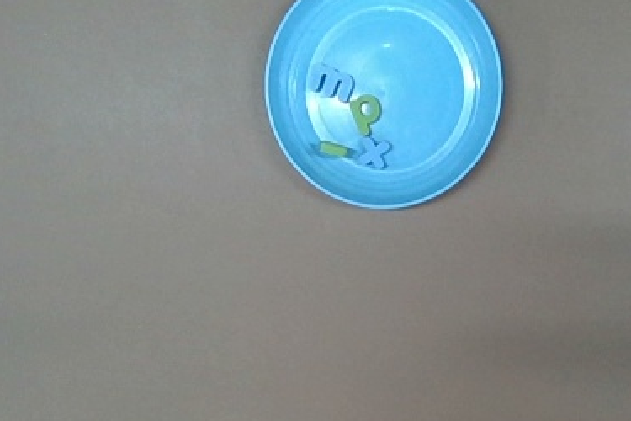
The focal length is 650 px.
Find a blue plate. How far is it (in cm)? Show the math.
Position in the image: (384, 66)
Edges: (266, 85), (502, 85)
Size in pixels = 502 − 266 = 236 px
True size ≈ 19.8 cm
Depth = focal length × true size / size in pixels = 650 × 19.8 / 236 = 54.5 cm
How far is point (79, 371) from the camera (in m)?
0.63
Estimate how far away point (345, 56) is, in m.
0.56
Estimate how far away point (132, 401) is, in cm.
63.3
